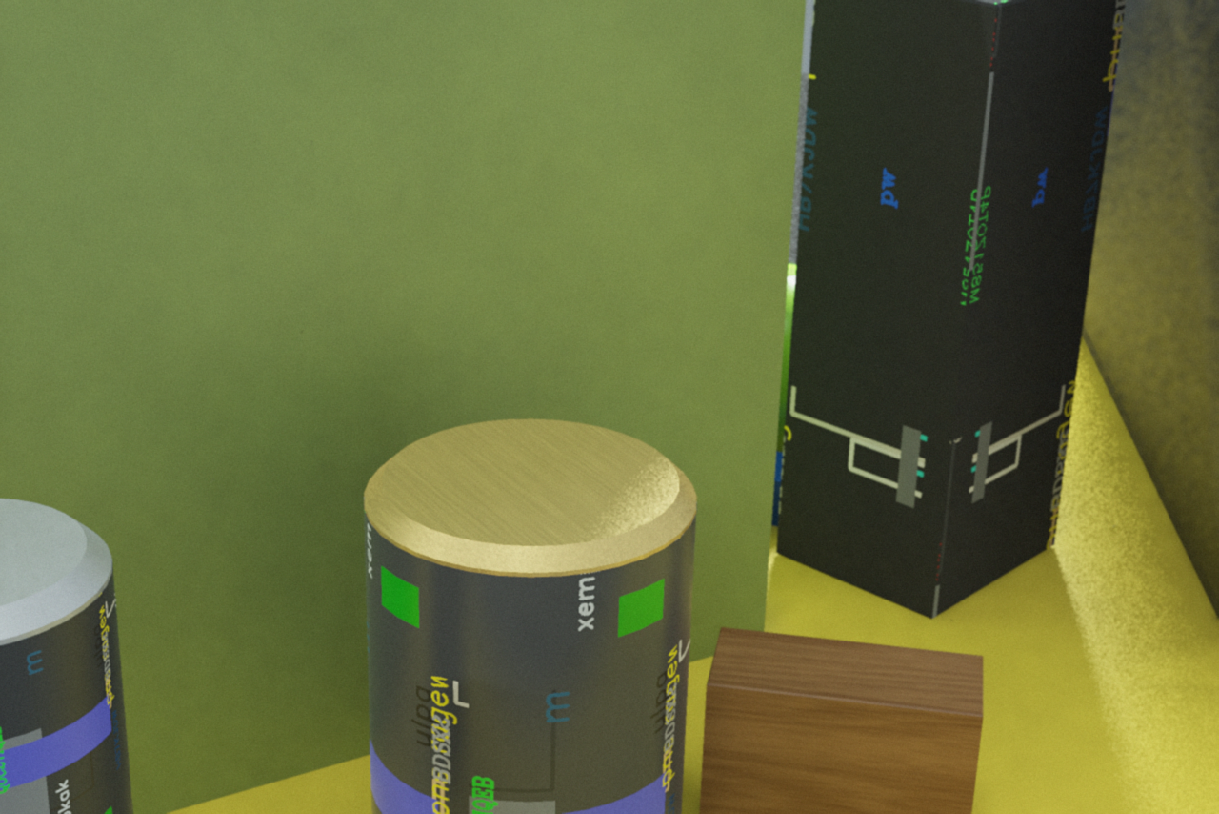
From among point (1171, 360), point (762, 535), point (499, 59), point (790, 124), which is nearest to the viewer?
point (499, 59)

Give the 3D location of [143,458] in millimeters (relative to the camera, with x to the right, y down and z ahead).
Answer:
(-110, 12, 457)

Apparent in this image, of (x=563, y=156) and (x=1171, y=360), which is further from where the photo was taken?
(x=1171, y=360)

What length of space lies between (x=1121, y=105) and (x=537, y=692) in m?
0.368

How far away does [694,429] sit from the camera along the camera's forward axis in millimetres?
542

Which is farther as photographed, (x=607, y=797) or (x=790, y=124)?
(x=790, y=124)

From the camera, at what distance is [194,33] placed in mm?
427

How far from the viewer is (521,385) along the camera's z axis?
506 mm

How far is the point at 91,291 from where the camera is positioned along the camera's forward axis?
1.431 feet

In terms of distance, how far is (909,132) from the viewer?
55.6 centimetres

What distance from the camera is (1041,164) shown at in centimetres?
56.8

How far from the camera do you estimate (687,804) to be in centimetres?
50.6

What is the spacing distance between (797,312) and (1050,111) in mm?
98

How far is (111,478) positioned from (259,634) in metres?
0.061

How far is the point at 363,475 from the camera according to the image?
491mm

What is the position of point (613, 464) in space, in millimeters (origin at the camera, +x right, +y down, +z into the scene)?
(1, 13, 437)

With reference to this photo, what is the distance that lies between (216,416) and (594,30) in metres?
0.133
